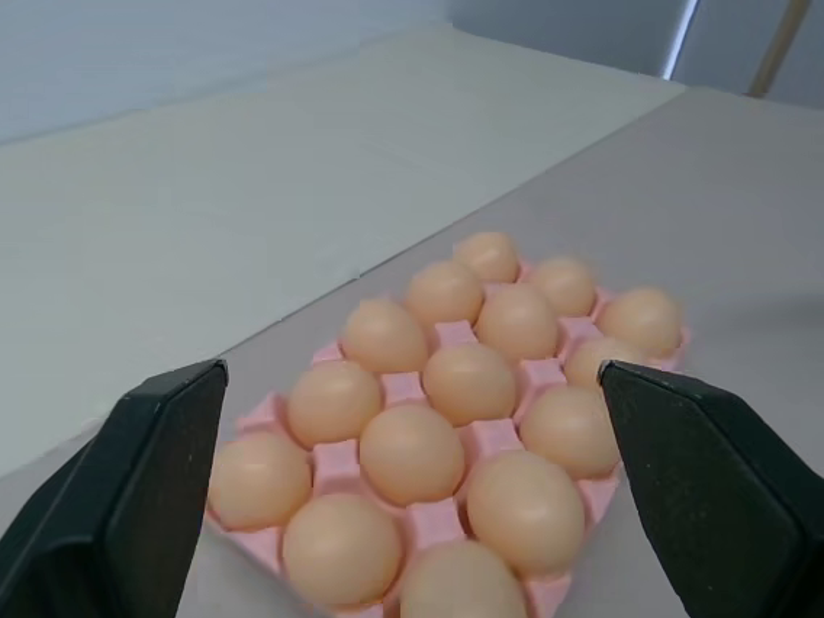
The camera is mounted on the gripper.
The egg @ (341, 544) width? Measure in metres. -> 0.040 m
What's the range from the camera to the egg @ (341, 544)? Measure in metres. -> 0.178 m
